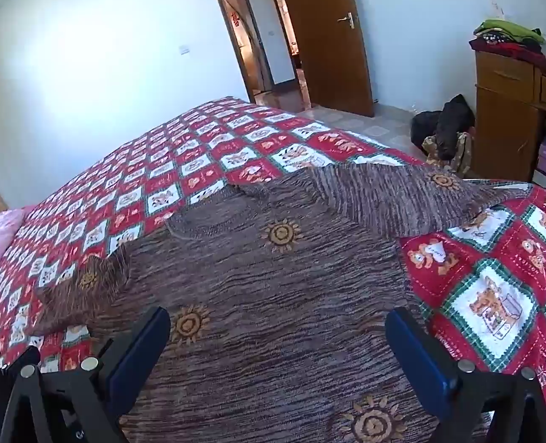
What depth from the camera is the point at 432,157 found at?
4.017 ft

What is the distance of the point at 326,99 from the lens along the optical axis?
2.56m

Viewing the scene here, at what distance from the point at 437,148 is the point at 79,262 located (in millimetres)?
1577

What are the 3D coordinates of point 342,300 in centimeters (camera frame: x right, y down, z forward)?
(6.8, 7.8, 24.1)

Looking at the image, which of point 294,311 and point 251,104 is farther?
point 251,104

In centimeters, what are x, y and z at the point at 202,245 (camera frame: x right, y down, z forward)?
(-10.2, 3.5, 36.6)

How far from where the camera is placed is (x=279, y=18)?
329.5 cm

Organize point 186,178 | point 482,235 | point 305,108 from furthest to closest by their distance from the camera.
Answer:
point 305,108 → point 186,178 → point 482,235

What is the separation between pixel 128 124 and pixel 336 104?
2.04 metres

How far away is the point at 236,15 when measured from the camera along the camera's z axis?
120.84 inches

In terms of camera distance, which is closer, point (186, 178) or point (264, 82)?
point (186, 178)

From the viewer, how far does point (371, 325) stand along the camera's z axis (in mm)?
211

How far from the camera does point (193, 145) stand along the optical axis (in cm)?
76.0

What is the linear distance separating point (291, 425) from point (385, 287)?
0.16m

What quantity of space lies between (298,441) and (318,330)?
0.11m

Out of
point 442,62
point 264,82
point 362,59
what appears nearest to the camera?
point 442,62

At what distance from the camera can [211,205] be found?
0.44m

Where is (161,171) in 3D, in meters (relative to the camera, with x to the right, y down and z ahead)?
(-0.310, -0.143, 0.669)

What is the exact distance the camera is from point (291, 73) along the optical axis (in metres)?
3.89

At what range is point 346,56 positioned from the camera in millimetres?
1936

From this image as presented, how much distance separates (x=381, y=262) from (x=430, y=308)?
0.237 ft

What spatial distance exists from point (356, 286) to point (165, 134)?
1.11 metres

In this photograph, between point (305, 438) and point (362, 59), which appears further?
point (362, 59)
